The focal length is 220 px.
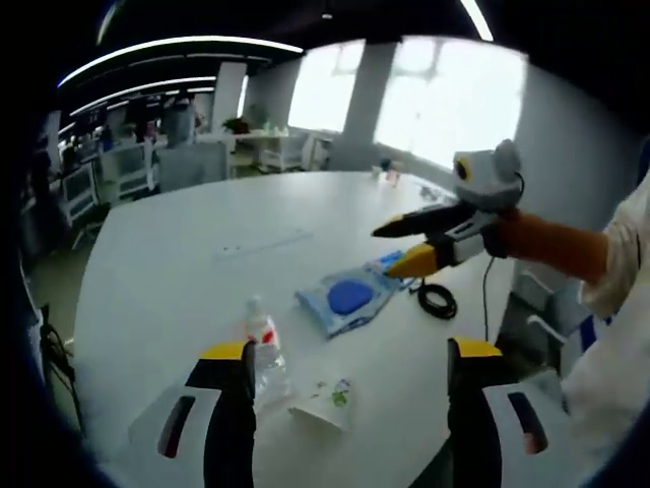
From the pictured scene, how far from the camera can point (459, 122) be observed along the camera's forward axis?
1855 mm

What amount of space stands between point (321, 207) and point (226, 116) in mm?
5409

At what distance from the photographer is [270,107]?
157.81 inches

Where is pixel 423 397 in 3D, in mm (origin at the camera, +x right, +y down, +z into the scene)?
(127, 240, 279)

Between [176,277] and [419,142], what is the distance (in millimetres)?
2692

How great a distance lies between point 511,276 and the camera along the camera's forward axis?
692 millimetres

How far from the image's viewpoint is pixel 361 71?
2.42 m

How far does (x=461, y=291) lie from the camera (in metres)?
0.55

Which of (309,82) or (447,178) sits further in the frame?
(309,82)

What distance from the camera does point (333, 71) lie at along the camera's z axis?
272.6 centimetres

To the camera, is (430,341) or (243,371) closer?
(243,371)

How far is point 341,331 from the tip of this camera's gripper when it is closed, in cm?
26.5

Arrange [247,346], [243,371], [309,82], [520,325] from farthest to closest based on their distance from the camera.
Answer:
[309,82] > [520,325] > [247,346] > [243,371]

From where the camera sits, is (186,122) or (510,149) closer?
(510,149)

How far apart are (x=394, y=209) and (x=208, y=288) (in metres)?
0.82

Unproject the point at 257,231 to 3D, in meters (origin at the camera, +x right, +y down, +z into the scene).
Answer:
(-0.255, -0.057, 0.586)

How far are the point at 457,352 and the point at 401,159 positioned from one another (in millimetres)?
2809

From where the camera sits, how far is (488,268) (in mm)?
669

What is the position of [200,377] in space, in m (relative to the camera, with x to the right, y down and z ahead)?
(-0.060, 0.052, 0.062)

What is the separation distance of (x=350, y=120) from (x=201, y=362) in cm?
344.9

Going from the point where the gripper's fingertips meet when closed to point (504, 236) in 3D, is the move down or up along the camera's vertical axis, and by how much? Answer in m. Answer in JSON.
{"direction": "up", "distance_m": 0.067}

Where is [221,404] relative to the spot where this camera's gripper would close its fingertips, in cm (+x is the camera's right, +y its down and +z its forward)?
(-4.2, 0.4, -7.1)

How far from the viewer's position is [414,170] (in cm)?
244.9

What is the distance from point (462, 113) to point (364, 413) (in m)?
2.67

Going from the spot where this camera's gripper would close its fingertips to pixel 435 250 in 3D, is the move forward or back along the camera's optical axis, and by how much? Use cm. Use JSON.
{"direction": "forward", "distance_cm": 5.8}

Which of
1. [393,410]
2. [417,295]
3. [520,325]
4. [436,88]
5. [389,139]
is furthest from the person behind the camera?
[389,139]

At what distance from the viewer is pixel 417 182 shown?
5.591 ft
